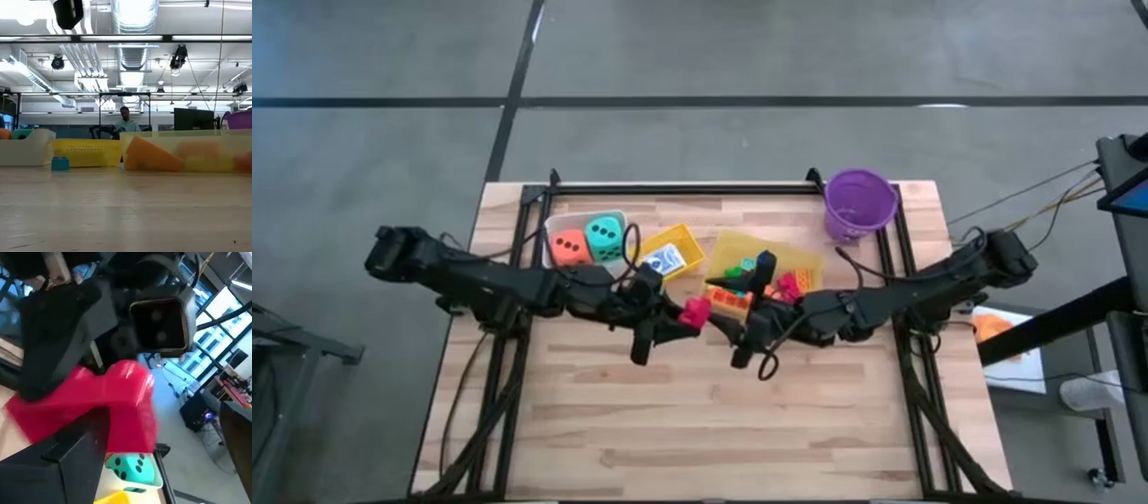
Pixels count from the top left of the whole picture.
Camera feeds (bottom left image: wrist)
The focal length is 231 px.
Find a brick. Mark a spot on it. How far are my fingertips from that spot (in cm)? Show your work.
Where the fingertips would meet: at (171, 416), depth ~ 10.9 cm
Brick: at (125, 409), depth ~ 9.3 cm
Ahead = object depth - fingertip depth = 9.3 - 10.9 = -1.6 cm
Right of the fingertips ~ -2.0 cm
Down from the fingertips ~ -0.5 cm
Distance = sqrt(ahead**2 + right**2 + down**2) = sqrt((-1.6)**2 + (-2.0)**2 + (-0.5)**2) = 2.6 cm
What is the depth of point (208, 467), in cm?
292.9
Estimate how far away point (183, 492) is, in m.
2.16
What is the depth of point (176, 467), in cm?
241.1
